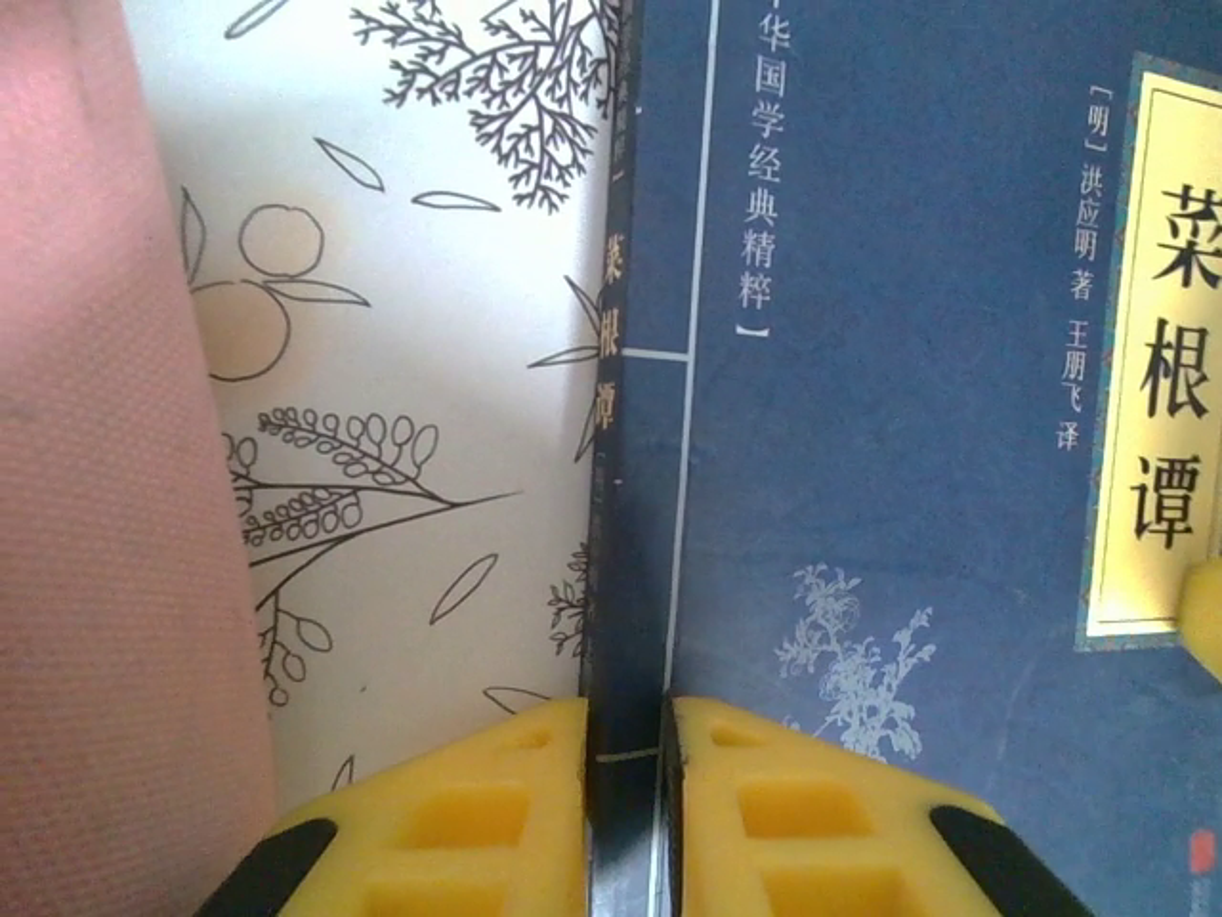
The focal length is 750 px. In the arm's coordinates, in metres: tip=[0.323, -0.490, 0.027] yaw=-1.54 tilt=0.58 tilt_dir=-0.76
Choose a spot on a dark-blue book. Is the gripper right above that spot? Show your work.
Dark-blue book: pixel (905, 507)
Where the gripper would land: (631, 731)
Offset right in the image ≈ 0.041 m
Offset up in the image ≈ 0.027 m
Image right, in the arm's axes = (cos(yaw), sin(yaw)) = (cos(-1.54), sin(-1.54)) = (0.031, -1.000)
Image up, in the arm's axes = (-sin(yaw), cos(yaw)) = (1.000, 0.031)
Move = offset right · image right + offset up · image up = 0.041 · (0.031, -1.000) + 0.027 · (1.000, 0.031) = (0.028, -0.040) m
New position = tip + move = (0.323, -0.490) + (0.028, -0.040) = (0.351, -0.530) m
Length of the move = √(0.028² + (-0.040)²) = 0.049 m
Lined up (within 0.02 m)? 0.049 ≥ 0.02, so no
